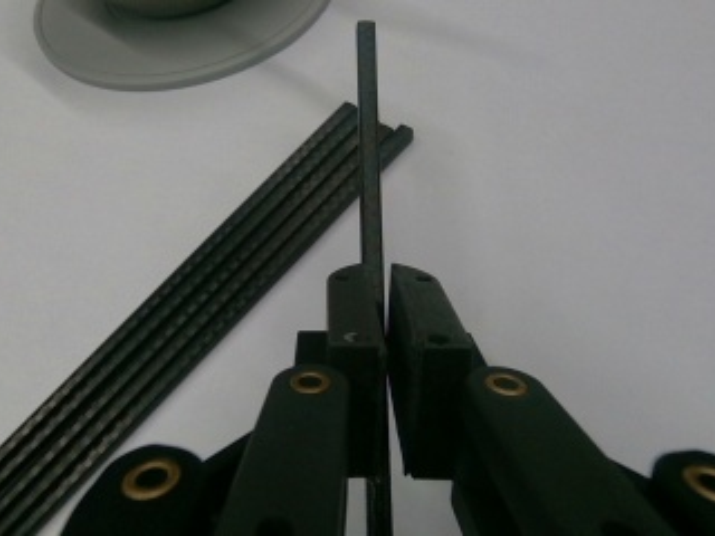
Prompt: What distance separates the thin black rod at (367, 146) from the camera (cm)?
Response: Looks like 12.9 cm.

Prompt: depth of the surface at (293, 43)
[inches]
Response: 8.9 in from the camera.

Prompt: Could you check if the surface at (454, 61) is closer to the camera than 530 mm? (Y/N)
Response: Y

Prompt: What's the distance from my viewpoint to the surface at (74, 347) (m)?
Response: Depth: 0.154 m.

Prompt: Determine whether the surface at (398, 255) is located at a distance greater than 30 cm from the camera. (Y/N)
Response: N

